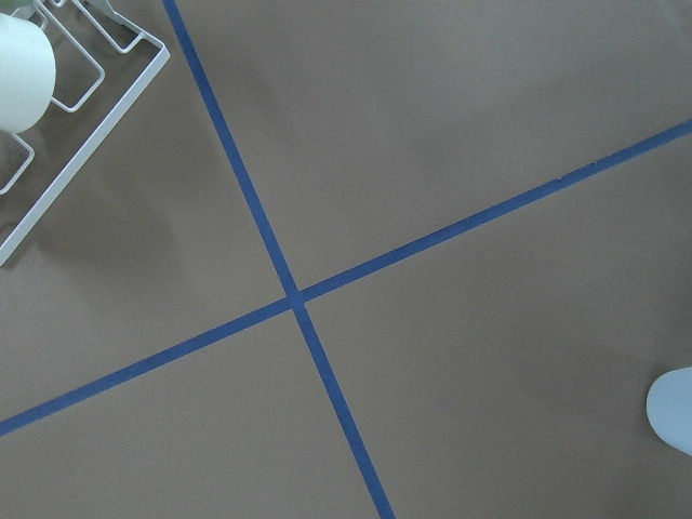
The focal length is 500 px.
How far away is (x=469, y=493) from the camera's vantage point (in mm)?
367

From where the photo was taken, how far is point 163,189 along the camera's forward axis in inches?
16.08

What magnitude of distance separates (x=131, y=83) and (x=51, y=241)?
0.478 feet

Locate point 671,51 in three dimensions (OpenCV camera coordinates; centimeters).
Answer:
(28.0, -18.2, 43.0)

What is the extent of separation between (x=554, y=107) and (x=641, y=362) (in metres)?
0.216

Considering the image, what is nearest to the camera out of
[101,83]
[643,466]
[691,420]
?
[691,420]

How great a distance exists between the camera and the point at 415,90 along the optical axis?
42.4 cm

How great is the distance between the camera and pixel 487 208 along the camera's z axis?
1.329 ft

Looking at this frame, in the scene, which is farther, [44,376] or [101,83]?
[101,83]

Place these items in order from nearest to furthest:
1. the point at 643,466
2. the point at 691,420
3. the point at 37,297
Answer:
the point at 691,420 < the point at 643,466 < the point at 37,297

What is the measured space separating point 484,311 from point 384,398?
10.2cm

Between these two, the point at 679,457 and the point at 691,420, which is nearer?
the point at 691,420

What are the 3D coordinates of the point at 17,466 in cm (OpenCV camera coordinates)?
(-24.4, 15.2, 37.1)

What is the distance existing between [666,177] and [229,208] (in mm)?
356

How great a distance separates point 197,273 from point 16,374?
6.14 inches

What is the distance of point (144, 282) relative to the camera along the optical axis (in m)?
0.395

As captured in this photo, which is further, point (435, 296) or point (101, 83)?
point (101, 83)

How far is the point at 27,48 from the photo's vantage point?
1.031ft

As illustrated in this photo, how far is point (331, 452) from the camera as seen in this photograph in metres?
0.372

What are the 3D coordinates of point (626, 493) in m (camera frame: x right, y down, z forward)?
(0.205, 0.169, 0.366)

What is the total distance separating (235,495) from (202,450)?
41mm

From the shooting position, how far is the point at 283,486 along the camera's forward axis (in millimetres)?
368

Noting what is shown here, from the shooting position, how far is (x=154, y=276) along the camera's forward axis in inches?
15.59
